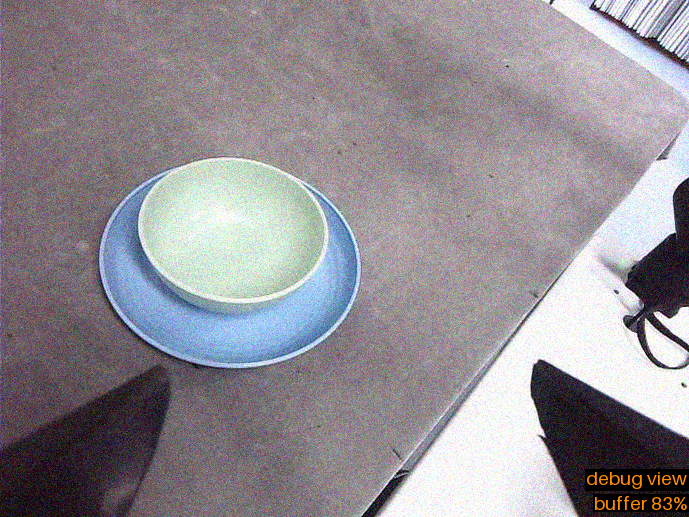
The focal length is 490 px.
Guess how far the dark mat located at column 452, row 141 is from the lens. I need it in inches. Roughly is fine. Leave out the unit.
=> 23
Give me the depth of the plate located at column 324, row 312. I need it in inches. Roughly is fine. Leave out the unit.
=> 16
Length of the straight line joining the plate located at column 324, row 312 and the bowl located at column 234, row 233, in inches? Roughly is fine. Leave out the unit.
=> 4
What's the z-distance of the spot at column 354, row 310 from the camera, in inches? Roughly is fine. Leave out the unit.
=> 17
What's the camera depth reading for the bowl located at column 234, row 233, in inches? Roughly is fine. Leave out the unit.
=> 17
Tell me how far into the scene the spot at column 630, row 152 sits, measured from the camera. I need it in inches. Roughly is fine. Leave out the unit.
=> 27
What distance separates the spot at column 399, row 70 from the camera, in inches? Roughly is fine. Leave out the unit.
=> 26
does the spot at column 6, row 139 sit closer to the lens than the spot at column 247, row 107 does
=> Yes
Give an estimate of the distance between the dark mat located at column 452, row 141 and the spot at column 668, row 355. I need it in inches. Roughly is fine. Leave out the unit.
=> 13
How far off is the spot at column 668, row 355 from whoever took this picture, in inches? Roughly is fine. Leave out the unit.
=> 19
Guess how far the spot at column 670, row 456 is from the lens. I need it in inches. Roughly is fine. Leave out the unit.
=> 3
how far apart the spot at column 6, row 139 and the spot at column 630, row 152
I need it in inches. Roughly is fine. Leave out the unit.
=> 29
